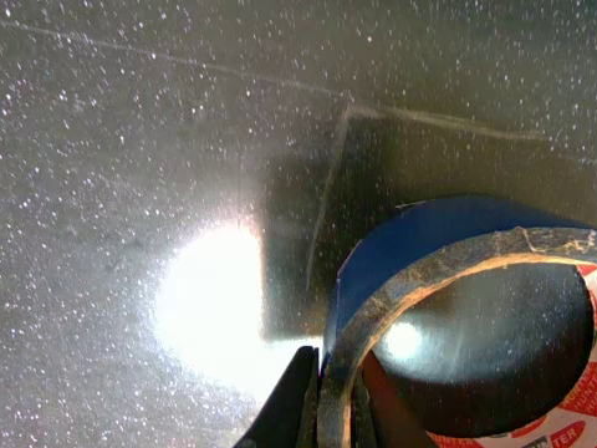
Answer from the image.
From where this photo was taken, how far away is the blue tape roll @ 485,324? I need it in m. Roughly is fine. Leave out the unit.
0.12
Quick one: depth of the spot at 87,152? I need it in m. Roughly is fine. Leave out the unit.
0.13
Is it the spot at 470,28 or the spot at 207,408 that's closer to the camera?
spot at 470,28
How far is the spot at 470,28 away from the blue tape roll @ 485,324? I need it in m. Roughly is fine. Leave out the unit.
0.09
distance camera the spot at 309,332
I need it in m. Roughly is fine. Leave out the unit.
0.13
